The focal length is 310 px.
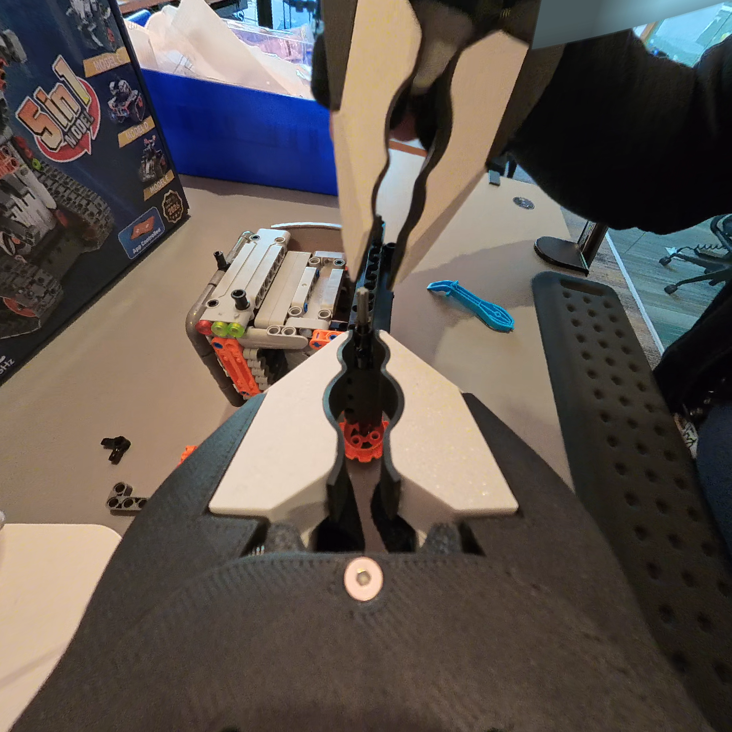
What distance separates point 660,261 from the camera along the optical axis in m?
2.408

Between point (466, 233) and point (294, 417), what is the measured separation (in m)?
0.413

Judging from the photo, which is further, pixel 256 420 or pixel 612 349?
pixel 612 349

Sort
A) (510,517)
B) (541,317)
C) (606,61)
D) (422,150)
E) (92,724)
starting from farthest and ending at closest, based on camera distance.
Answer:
(422,150)
(541,317)
(606,61)
(510,517)
(92,724)

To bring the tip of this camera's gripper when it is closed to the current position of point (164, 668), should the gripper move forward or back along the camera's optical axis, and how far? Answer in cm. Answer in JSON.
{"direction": "back", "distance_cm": 11.1}

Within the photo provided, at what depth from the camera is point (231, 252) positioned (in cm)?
18.9

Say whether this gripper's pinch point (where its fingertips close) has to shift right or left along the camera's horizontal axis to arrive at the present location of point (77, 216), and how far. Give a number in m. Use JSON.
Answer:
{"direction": "left", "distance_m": 0.217}

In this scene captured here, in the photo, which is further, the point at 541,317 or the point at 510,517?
the point at 541,317

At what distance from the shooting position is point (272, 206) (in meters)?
0.382

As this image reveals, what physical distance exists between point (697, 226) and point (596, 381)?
389.5 centimetres

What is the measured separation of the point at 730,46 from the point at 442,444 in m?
0.380

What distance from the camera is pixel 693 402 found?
10.14 inches

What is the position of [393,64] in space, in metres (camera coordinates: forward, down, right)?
(0.113, -0.111, 0.010)

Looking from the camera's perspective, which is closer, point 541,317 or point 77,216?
point 77,216

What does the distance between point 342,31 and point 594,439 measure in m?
0.291

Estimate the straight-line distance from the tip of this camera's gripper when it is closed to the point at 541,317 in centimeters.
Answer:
26.6

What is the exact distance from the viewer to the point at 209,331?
15.4cm

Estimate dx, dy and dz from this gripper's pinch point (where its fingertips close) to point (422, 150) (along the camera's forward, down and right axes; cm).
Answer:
(38.9, -36.3, 10.0)

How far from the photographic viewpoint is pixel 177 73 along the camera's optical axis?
0.307 metres

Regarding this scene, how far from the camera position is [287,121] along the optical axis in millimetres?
337

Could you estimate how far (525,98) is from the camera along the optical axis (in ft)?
0.397

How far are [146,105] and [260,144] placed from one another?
124mm

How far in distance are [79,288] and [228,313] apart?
0.621 ft

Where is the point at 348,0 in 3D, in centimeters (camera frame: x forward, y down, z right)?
(10.6, -12.6, -0.6)

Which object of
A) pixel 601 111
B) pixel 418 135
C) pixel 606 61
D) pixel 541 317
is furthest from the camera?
pixel 541 317

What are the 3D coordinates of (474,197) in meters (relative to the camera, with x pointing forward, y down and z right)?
(0.476, -0.261, 0.168)

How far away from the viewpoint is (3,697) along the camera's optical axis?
0.138m
